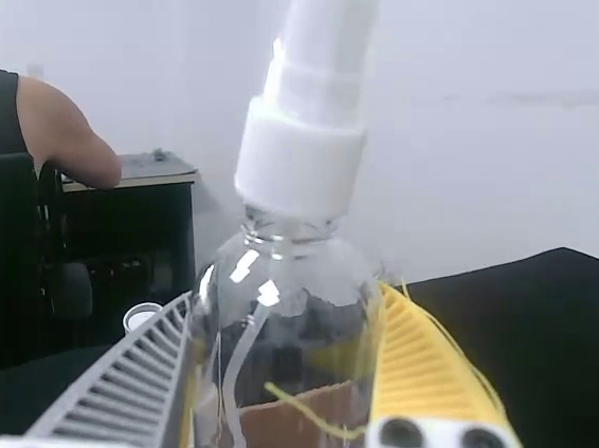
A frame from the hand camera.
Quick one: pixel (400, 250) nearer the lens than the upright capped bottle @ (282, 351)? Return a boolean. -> False
